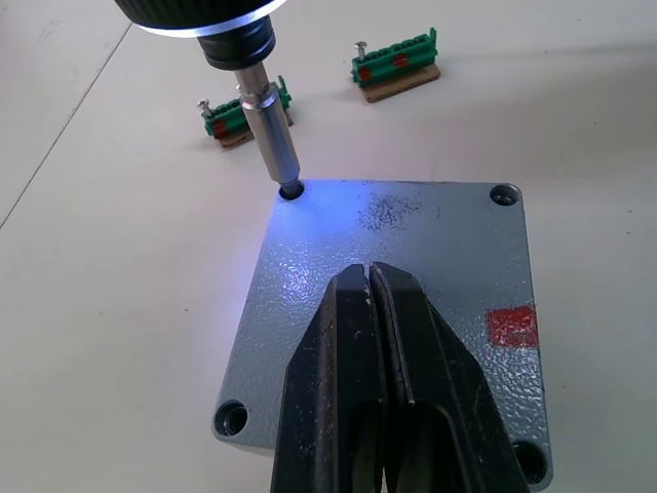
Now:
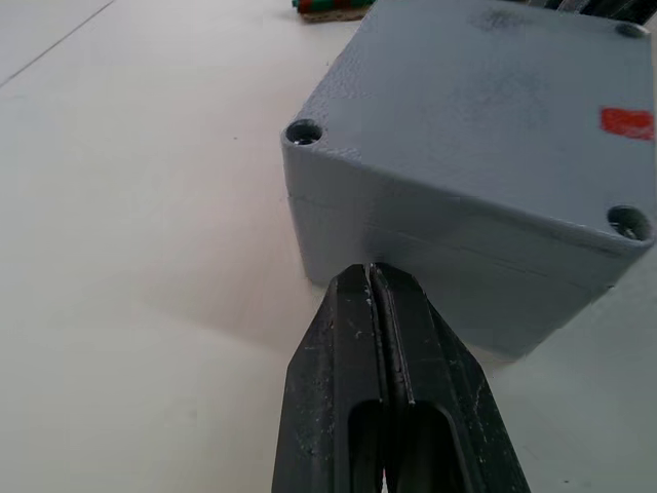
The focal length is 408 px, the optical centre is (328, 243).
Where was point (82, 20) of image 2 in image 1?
[19, 194]
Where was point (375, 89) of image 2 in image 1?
[287, 341]
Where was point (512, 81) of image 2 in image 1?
hidden
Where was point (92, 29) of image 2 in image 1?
[31, 203]
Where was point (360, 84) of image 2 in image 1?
[274, 336]
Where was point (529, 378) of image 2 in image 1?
out of view
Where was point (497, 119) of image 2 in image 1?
hidden
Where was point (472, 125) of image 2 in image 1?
hidden
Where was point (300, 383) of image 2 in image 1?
on the gripper
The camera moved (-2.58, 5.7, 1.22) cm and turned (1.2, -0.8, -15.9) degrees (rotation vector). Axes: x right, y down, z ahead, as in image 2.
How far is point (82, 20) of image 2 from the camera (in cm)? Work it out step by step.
Same point in image 1: (19, 194)
Lens distortion: small
Corrected for the turn = (19, 194) rotated by (-1.2, 0.8, 15.9) degrees = (53, 122)
Parallax in y = 122 - 20 = 102 px
Pixels from centre = 122 - 243 = -121 px
Depth = (focal length · move down - pixels from centre · move ahead) / parallax = (408 · 5.7 - (-121) · 1.22) / 102 = (2325.6 - (-147.62)) / 102 = 2473.22 / 102 = 24.2 cm
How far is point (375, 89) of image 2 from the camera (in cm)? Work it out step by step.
Same point in image 1: (287, 341)
Lens distortion: small
Corrected for the turn = (287, 341) rotated by (-1.2, 0.8, 15.9) degrees = (266, 336)
Parallax in y = 336 - 89 = 247 px
Pixels from centre = 336 - 243 = 93 px
Depth = (focal length · move down - pixels from centre · move ahead) / parallax = (408 · 5.7 - 93 · 1.22) / 247 = (2325.6 - 113.46) / 247 = 2212.14 / 247 = 9.0 cm
